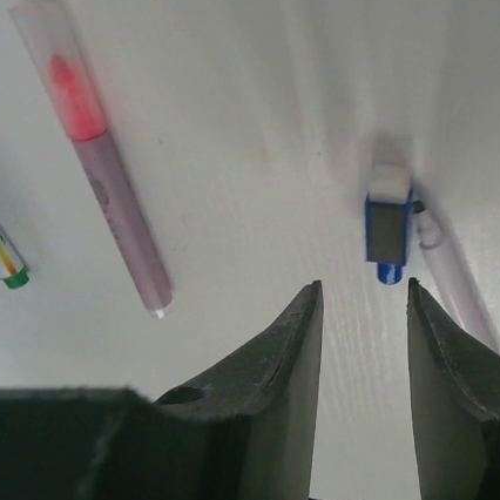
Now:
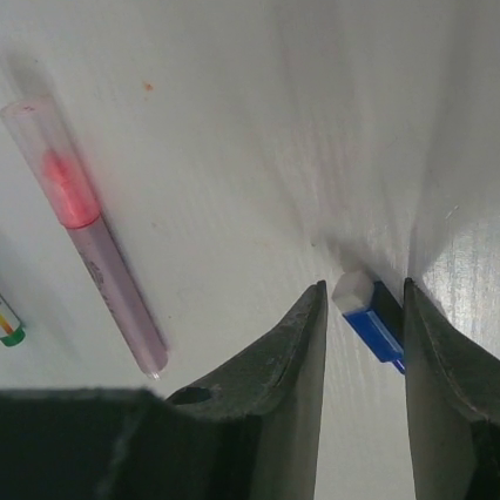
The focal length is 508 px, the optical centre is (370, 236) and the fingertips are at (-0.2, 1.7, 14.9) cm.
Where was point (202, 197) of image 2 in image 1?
[208, 105]
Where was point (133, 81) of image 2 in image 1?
out of view
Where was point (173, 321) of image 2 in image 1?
[177, 254]
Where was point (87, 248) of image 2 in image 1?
[93, 164]
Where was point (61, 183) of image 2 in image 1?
[68, 91]
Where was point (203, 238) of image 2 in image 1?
[208, 153]
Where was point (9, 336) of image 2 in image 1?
[13, 277]
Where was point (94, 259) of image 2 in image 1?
[99, 177]
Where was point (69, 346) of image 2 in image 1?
[73, 287]
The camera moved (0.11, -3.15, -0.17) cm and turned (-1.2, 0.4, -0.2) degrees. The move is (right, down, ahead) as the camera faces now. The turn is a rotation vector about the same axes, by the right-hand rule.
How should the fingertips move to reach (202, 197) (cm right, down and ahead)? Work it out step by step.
Same point in image 1: (208, 105)
Lens distortion: small
Without the rotation = (208, 105) rotated by (1.2, -0.4, 0.2) degrees = (204, 93)
Disparity in y = 93 - 197 = -104 px
Pixels from centre = 93 - 236 = -143 px
Depth = (focal length * move down - pixels from centre * move ahead) / disparity = (508 * (-3.15) - (-143) * (-0.17)) / (-104) = (-1600.2 - 24.31) / (-104) = -1624.51 / (-104) = 15.6 cm
Right of the camera = (x - centre x) * depth / focal length = (202 - 370) * 15.6 / 508 = -5.2 cm
Down from the camera = (y - centre y) * depth / focal length = (197 - 236) * 15.6 / 508 = -1.2 cm
From the fingertips = (right, down, depth) - fingertips = (-5.2, -1.2, 15.6) - (-0.2, 1.7, 14.9) = (-5.0, -2.9, 0.7) cm
Would the fingertips close on that exact spot? no
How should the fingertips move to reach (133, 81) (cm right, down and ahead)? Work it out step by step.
Same point in image 1: out of view, so can't triangulate
Estimated depth: about 13.2 cm
Right of the camera = (x - centre x) * depth / focal length = (133 - 370) * 13.2 / 508 = -6.2 cm
Down from the camera = (y - centre y) * depth / focal length = (81 - 236) * 13.2 / 508 = -4.0 cm
From the fingertips = (right, down, depth) - fingertips = (-6.2, -4.0, 13.2) - (-0.2, 1.7, 14.9) = (-6.0, -5.7, -1.7) cm
Would the fingertips close on that exact spot? no
